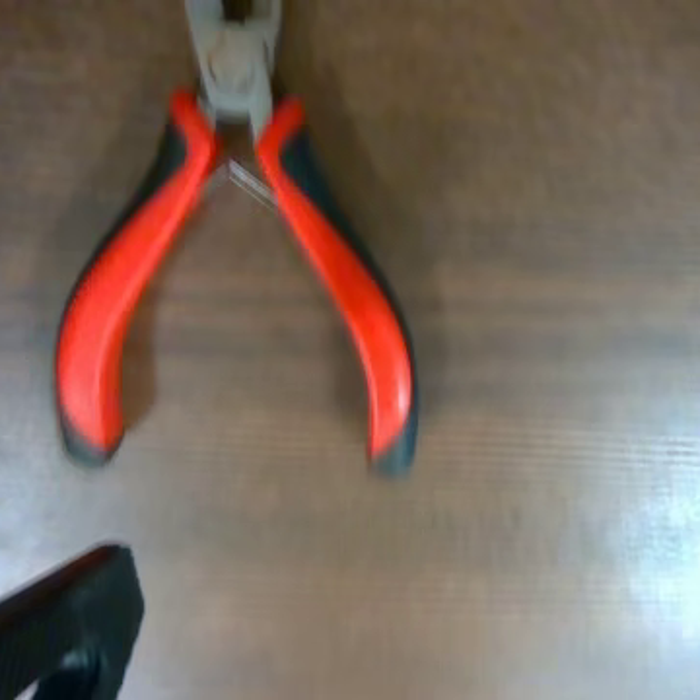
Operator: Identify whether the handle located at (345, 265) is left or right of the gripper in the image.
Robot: Left
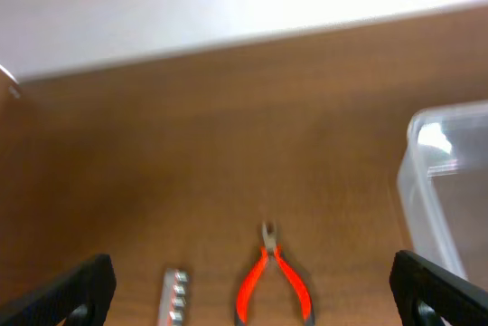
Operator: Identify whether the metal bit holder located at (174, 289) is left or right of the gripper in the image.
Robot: Left
